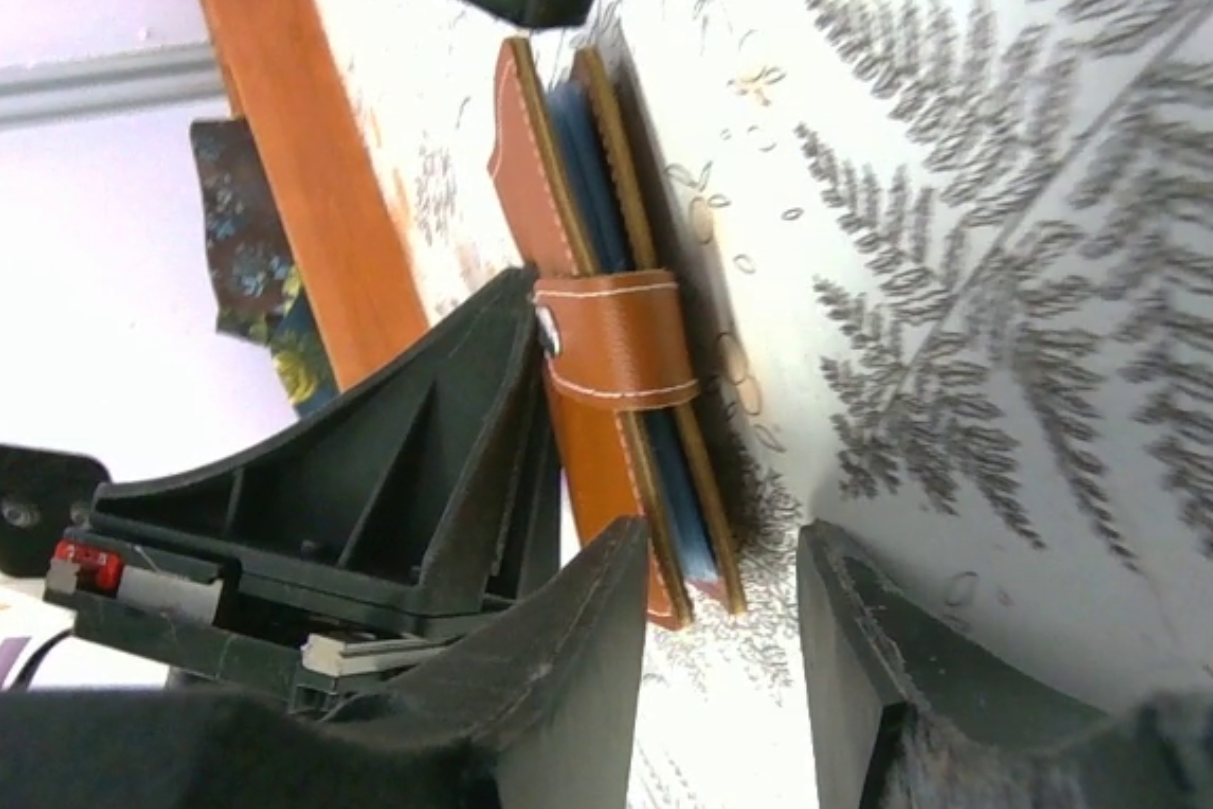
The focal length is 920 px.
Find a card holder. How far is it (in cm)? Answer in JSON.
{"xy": [623, 386], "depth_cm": 15.4}
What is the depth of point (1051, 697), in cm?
7.8
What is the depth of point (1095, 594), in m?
0.099
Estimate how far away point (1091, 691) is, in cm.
10.4
